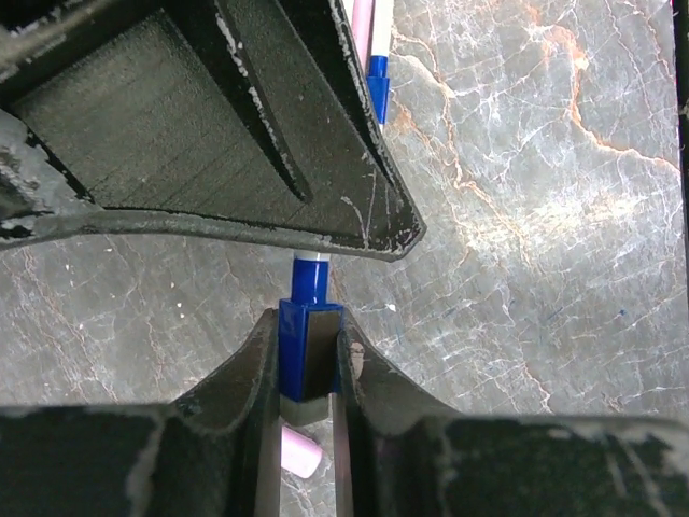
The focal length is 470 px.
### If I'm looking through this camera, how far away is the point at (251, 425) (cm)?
Approximately 6.2 centimeters

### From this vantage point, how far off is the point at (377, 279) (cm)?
Approximately 27.5 centimeters

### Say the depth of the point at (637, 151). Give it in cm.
Approximately 25.0 centimeters

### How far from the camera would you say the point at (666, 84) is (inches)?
Approximately 9.5 inches

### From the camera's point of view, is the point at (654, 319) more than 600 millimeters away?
No

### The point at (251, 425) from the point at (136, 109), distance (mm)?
Approximately 53 millimeters

